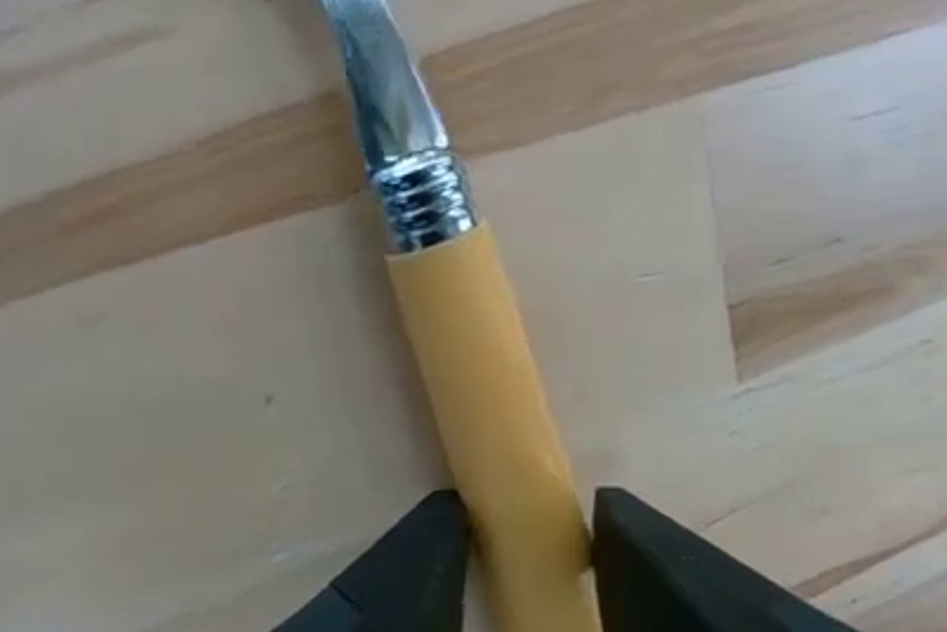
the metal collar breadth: 0.4 inches
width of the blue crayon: Not found
